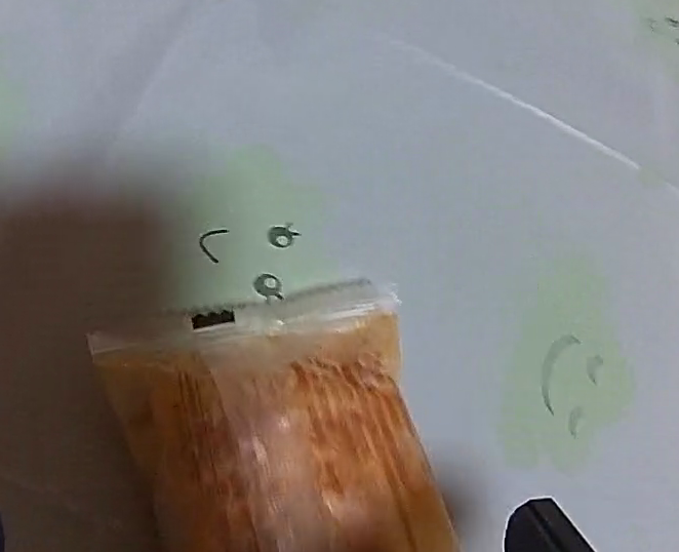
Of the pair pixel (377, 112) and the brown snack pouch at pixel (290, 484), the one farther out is pixel (377, 112).
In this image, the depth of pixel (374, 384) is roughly 142 millimetres.
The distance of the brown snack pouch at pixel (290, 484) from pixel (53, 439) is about 57 millimetres.
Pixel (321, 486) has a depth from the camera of 124 millimetres.
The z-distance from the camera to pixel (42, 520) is 124 millimetres.
